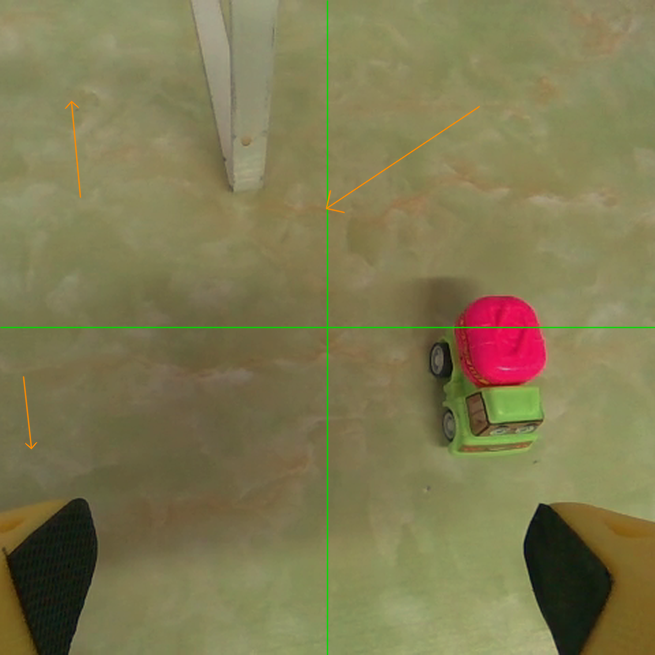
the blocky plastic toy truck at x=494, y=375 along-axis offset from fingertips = 7 centimeters
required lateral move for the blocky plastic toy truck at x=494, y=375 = right
